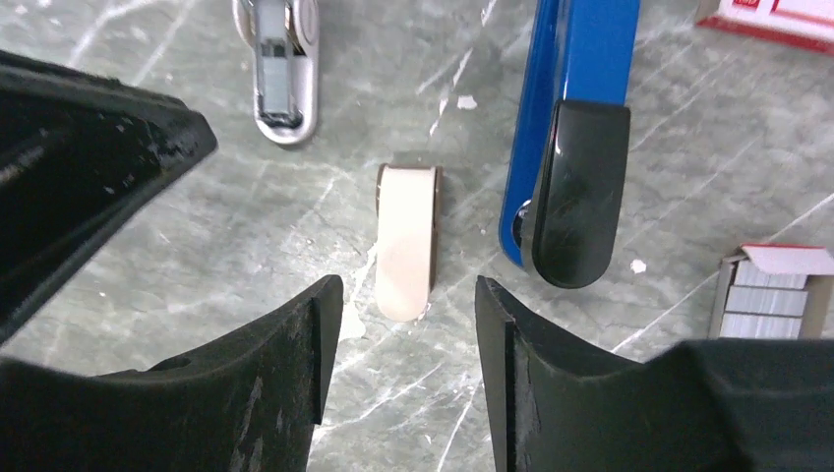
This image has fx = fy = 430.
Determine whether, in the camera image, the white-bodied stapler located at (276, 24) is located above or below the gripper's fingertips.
Above.
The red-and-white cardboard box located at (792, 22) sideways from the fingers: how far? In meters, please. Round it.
0.15 meters right.
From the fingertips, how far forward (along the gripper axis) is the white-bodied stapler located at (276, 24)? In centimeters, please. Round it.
Roughly 10 centimeters.
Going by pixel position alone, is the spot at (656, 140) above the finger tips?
Yes.
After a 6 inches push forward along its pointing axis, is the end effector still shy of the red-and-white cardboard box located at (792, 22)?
No.
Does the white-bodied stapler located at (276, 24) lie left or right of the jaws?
Left.
